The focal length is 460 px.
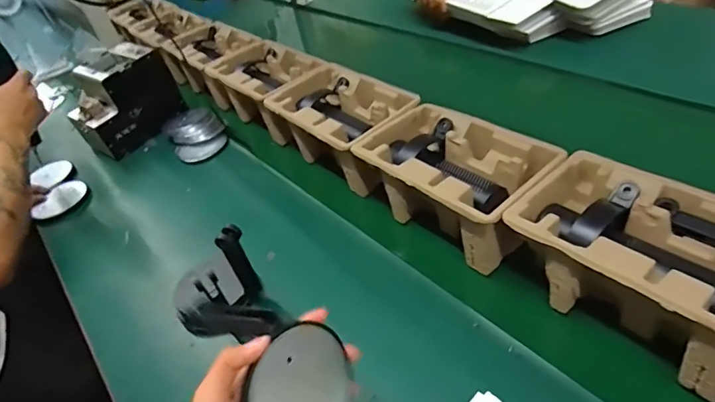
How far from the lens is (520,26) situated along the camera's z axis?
0.896m

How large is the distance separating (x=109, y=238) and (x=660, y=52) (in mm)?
1071

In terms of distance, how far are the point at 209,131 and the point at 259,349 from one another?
63.7 centimetres

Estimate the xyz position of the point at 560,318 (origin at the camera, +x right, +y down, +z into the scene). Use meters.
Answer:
(0.218, 0.126, 0.499)

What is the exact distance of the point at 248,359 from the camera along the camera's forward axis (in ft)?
1.054

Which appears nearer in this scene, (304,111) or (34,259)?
(304,111)

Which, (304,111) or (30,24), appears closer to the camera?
(304,111)

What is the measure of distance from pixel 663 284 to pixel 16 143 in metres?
0.873

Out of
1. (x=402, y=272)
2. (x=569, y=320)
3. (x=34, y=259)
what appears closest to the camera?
(x=569, y=320)

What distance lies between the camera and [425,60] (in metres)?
1.130

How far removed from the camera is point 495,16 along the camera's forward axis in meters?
0.917

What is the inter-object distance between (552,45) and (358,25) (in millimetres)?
546

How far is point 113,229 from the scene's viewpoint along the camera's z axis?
28.75 inches

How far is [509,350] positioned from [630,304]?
0.123m

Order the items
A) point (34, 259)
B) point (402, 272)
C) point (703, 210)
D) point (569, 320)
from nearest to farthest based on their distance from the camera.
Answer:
point (703, 210)
point (569, 320)
point (402, 272)
point (34, 259)

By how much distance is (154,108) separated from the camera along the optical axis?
91.5cm

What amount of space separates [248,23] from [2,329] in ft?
4.015

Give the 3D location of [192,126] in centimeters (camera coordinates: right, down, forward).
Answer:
(-31.0, -14.0, 87.3)

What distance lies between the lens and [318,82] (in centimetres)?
77.6

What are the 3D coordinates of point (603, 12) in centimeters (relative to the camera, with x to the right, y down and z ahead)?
(46.5, -35.7, 87.7)

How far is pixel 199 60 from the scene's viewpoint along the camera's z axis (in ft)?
3.091

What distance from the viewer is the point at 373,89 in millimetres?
708

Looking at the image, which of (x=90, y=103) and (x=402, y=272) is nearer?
(x=402, y=272)
